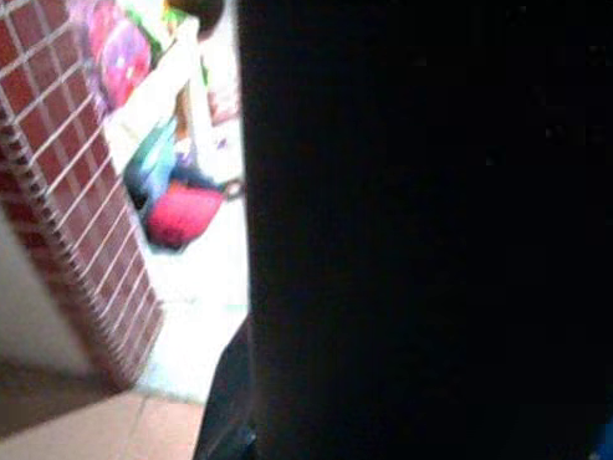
I'd like to know the distance between point (69, 177) and point (107, 423). In m, please. Answer in a sentence.

They're about 0.478 meters apart.

Work out how far point (107, 423) is from the camera's viewpoint. In m, please. Tell me briefly.

Close to 0.885 meters.

What's the z-distance of point (290, 27) from the camera, in m? Tell me briefly.

Looks like 0.050 meters.

Can you tell me which is farther away, point (61, 254) or point (202, 320)? Answer in a sentence.

Point (202, 320) lies farther out.

If you measured straight from point (132, 427) to point (251, 106) with a ruler, what would you get, in m? Tell me briefly.

Around 0.947 meters.

